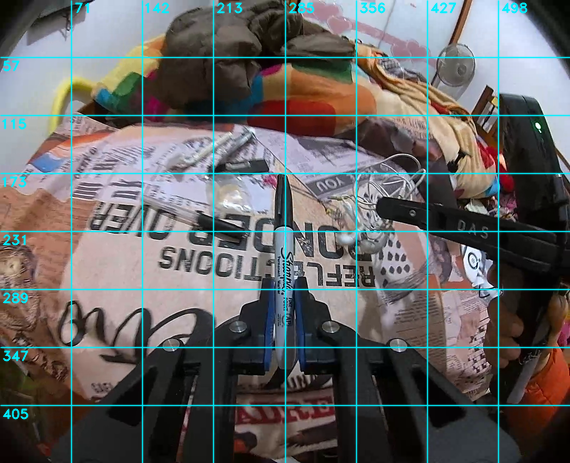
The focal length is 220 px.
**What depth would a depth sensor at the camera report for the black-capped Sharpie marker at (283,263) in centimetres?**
12 cm

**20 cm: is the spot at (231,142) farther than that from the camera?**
yes

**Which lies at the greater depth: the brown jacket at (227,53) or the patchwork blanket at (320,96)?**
the patchwork blanket

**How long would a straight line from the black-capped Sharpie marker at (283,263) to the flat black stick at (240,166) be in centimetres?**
18 cm

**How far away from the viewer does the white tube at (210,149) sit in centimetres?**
27 cm

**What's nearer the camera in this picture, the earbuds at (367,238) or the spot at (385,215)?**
the spot at (385,215)

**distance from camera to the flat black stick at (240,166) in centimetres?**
26 cm

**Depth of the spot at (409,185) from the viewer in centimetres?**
32 cm

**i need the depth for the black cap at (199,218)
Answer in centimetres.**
20 cm

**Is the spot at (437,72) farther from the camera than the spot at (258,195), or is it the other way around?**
the spot at (437,72)

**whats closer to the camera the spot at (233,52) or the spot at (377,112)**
the spot at (233,52)

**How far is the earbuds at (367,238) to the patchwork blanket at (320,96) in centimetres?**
31 cm

